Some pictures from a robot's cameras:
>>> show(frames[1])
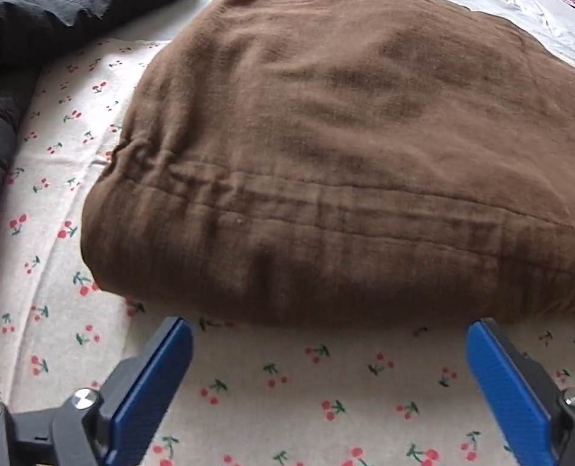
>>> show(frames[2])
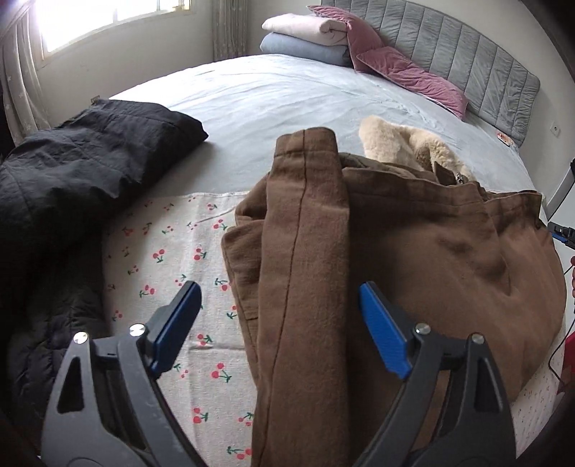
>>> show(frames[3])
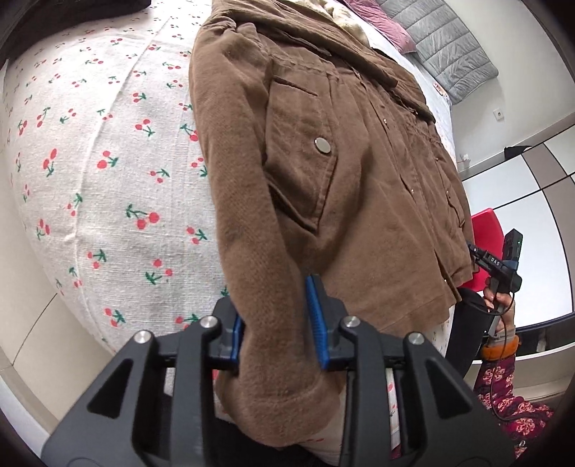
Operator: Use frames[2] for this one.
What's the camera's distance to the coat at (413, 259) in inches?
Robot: 6.3
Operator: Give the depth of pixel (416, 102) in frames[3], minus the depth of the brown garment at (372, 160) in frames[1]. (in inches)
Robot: 8.2
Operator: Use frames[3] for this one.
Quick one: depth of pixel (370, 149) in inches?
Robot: 8.3
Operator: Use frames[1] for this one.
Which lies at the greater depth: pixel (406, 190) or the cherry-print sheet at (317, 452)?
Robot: pixel (406, 190)
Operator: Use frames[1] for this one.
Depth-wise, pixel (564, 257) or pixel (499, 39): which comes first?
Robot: pixel (564, 257)
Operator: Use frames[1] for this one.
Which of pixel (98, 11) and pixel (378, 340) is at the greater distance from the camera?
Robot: pixel (98, 11)
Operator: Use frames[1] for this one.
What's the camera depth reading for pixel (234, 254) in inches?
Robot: 6.5
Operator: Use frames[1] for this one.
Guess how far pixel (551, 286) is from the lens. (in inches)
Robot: 6.5
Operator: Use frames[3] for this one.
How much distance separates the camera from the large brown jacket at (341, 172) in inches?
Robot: 6.4
